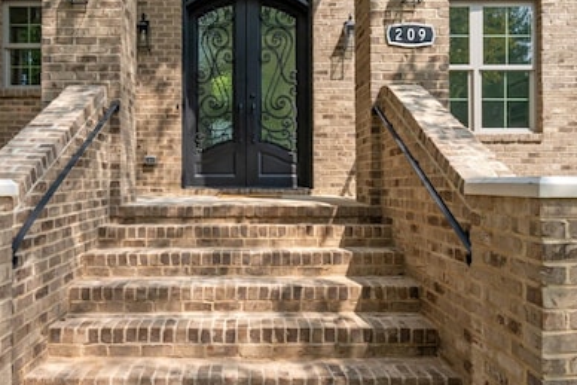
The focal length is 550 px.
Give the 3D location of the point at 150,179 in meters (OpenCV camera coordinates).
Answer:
(-1.72, -0.17, 6.71)

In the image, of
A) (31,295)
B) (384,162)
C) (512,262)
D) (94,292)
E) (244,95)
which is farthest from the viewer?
(244,95)

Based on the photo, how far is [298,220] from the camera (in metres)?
4.11

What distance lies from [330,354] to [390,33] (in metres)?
2.52

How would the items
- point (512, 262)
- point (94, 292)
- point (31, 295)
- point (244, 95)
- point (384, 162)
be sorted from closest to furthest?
point (512, 262)
point (31, 295)
point (94, 292)
point (384, 162)
point (244, 95)

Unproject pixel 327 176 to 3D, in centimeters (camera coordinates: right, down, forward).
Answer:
(48, -20, 691)

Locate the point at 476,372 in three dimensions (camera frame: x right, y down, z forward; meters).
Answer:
(0.85, 0.82, 2.52)

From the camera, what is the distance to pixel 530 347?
2.08 meters

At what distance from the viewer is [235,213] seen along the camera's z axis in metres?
4.04

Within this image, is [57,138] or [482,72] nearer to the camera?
[57,138]

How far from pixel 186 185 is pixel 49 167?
152 inches

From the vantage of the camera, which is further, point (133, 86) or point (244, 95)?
point (244, 95)

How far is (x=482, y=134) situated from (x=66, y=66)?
532 centimetres

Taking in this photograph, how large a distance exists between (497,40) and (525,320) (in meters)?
6.27

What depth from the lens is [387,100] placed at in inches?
162

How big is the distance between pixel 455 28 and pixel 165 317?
19.8 feet

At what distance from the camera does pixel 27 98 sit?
738 cm

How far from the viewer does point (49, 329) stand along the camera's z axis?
290cm

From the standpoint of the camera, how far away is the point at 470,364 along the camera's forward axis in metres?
2.65

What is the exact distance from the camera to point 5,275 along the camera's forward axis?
92.2 inches

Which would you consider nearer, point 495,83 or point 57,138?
point 57,138

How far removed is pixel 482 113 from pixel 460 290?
5.29 m

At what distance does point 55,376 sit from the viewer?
2603 mm
